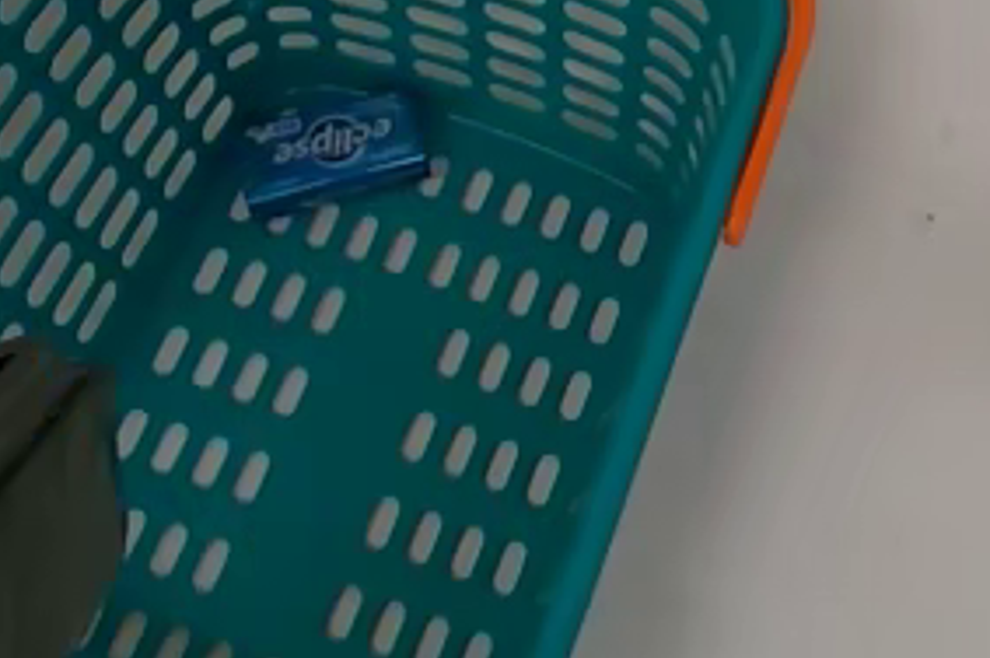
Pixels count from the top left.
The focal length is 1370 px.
Question: If the camera pans left, does the basket at column 757, row 78 leave the frame earlier or later than whatever is at the centre right now?
Answer: earlier

Question: Does the basket at column 757, row 78 appear somewhere other than left of the photo's centre?
Answer: yes

